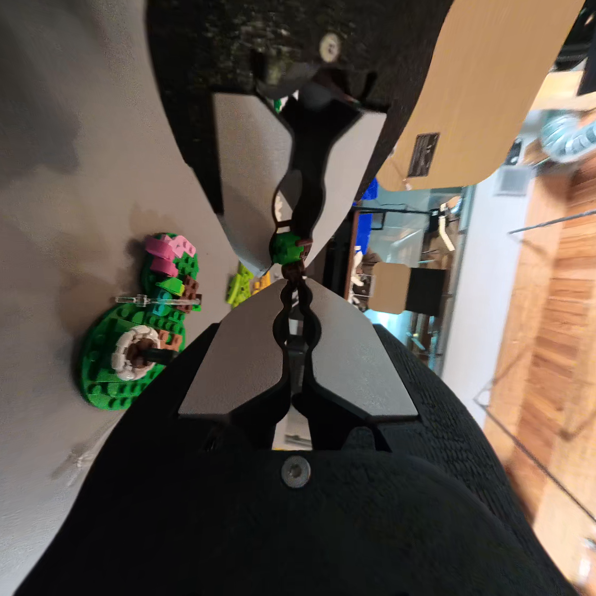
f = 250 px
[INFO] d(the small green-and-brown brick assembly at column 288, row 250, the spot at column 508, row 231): 442.6 centimeters
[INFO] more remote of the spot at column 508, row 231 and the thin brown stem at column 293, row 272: the spot at column 508, row 231
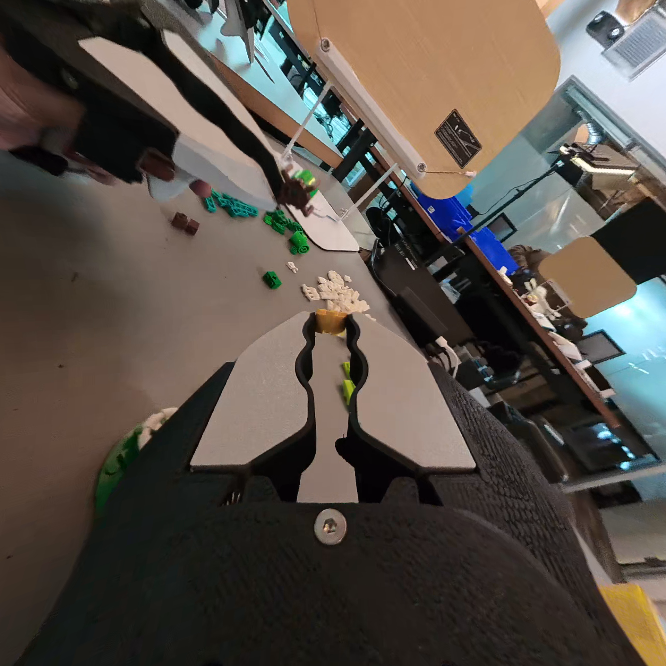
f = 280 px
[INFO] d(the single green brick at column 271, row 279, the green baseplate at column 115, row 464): 19.4 centimeters
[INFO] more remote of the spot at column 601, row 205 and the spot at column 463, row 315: the spot at column 601, row 205
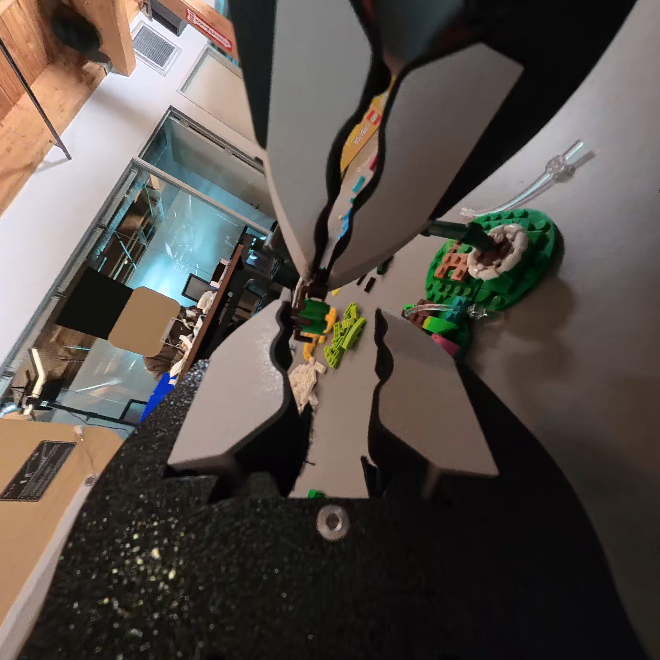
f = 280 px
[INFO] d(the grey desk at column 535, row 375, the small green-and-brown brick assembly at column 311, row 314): 9.6 centimeters
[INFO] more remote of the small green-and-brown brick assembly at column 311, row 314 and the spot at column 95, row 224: the spot at column 95, row 224
